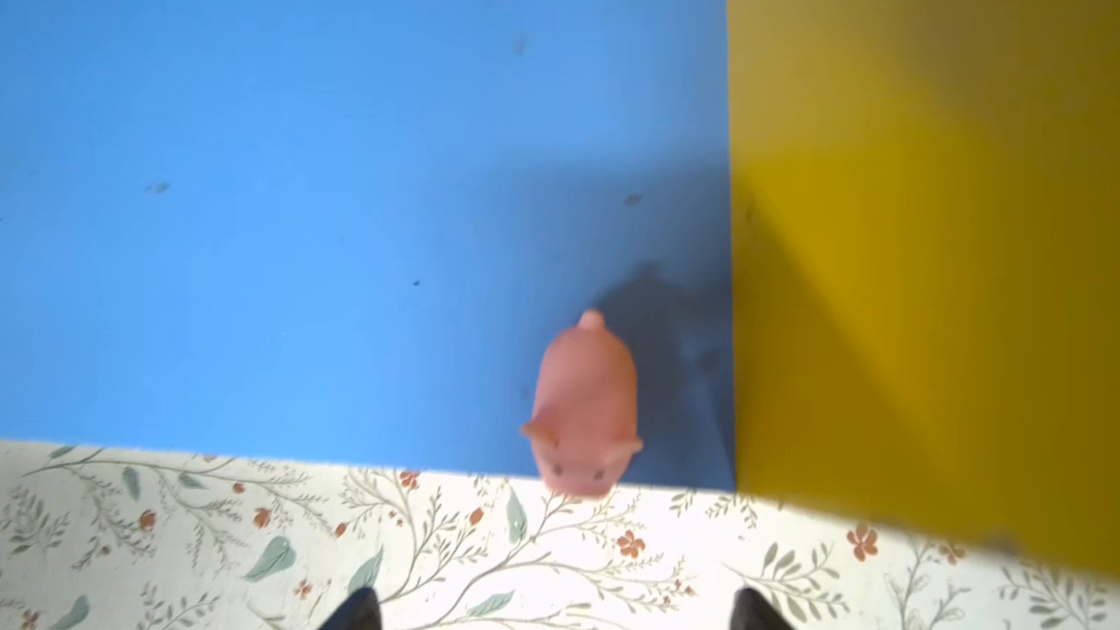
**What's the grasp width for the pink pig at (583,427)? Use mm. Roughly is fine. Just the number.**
29

